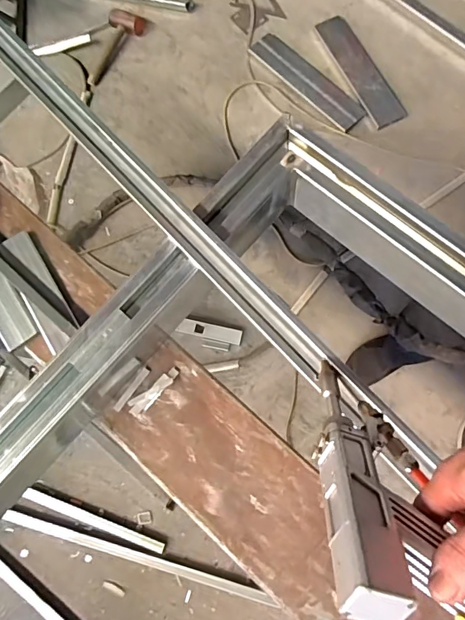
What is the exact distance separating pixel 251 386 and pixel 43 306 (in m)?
0.745

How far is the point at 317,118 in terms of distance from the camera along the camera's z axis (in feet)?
4.617

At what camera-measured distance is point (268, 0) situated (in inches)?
60.62

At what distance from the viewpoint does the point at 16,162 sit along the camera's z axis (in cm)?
150.0

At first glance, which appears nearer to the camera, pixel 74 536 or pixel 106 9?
pixel 74 536

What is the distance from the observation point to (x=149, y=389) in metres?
0.600

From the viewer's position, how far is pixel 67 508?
119.7 centimetres

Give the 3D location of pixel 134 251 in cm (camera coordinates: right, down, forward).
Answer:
(-29.8, -17.6, 137.0)

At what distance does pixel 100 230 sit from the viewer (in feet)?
4.508

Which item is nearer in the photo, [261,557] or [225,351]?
[261,557]

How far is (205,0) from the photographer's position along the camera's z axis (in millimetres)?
1569

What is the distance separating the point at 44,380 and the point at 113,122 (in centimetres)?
119.7

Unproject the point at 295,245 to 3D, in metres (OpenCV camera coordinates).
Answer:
(0.186, -0.192, 1.336)

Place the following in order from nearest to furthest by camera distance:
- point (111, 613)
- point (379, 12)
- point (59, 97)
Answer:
point (59, 97)
point (111, 613)
point (379, 12)

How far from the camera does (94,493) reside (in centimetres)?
122.2

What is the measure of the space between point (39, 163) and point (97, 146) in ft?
3.554

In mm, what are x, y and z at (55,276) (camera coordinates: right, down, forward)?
(-255, -48, 652)

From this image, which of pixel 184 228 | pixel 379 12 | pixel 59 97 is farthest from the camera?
pixel 379 12

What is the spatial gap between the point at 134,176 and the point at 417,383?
0.976 meters

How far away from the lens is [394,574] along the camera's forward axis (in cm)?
27.3

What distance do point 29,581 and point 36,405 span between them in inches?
36.31

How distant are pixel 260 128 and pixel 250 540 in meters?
1.194

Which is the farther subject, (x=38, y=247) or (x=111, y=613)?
(x=111, y=613)
